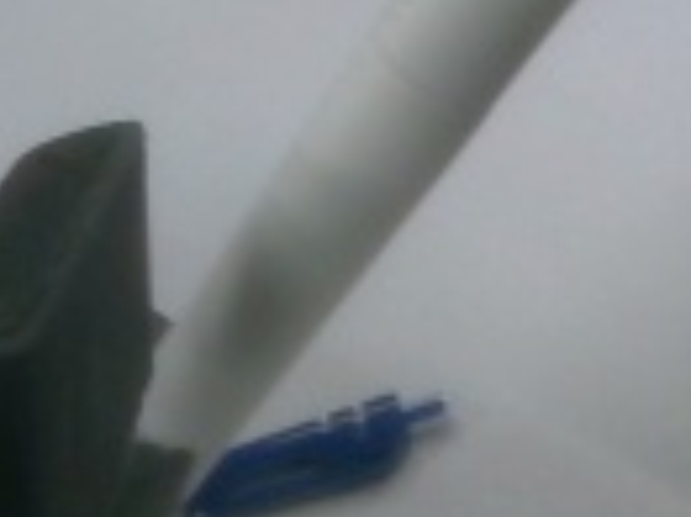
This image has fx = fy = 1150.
Q1. What's the distance to the point at (567, 261) from the camera position? No need to be exact.
A1. 27 centimeters

Q2. Check which of the point at (503, 329) and the point at (245, 50) is farther from the camera.
A2. the point at (245, 50)

Q3. Q: distance between the point at (567, 261) and the point at (445, 419)? No need to be exact.
A3. 5 centimeters

Q4. Length of the straight line joining the point at (187, 266) and the point at (503, 329)? No need to be exact.
A4. 9 centimeters

Q5. From this vantage point, how far off is the point at (646, 334)? No need to be exact.
A5. 25 centimeters

Q6. Work out which of the point at (171, 366) and the point at (445, 419) is closer to the camera.
A6. the point at (171, 366)

Q7. The point at (187, 266) — depth? No need to be exact.
A7. 31 centimeters

